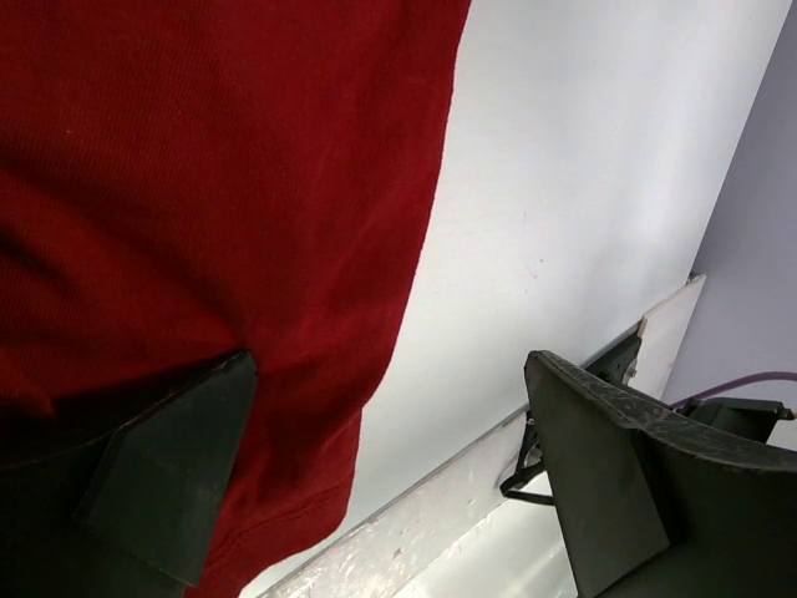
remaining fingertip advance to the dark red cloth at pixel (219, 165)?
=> 1.0 cm more.
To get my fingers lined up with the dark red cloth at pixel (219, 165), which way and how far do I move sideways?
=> Just about 3.4 cm to the left.
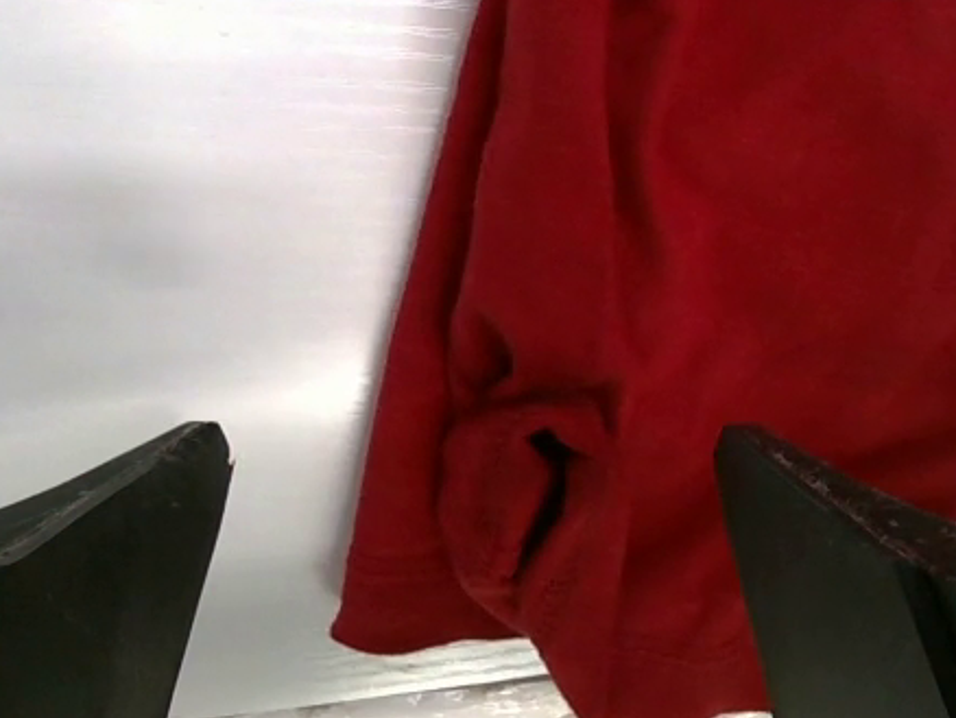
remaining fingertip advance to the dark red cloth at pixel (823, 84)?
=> 6.2 cm more.
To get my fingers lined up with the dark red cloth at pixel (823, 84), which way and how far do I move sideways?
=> Just about 6.9 cm to the right.
